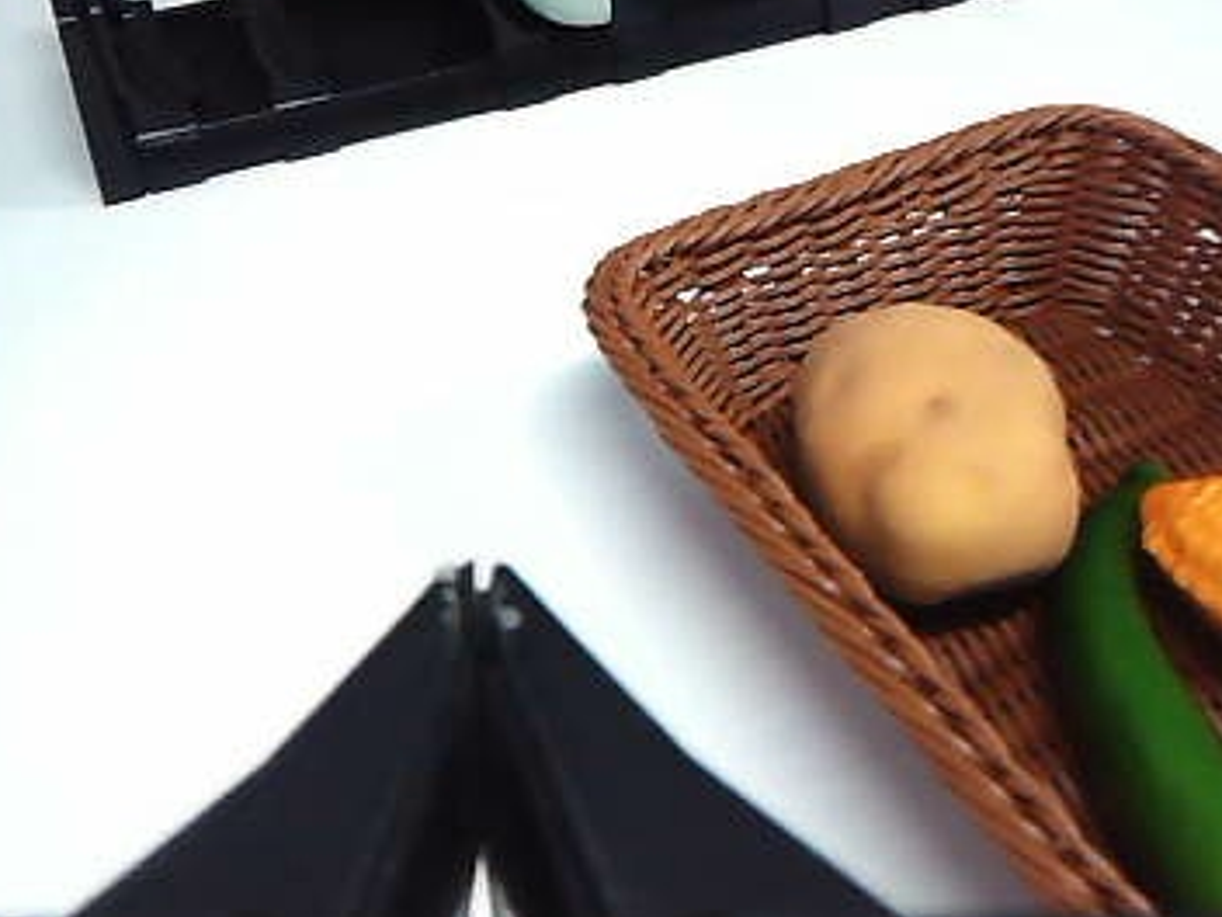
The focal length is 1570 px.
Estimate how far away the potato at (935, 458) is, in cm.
40.4
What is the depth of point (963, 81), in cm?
64.2
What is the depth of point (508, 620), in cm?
11.6
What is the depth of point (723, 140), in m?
0.62
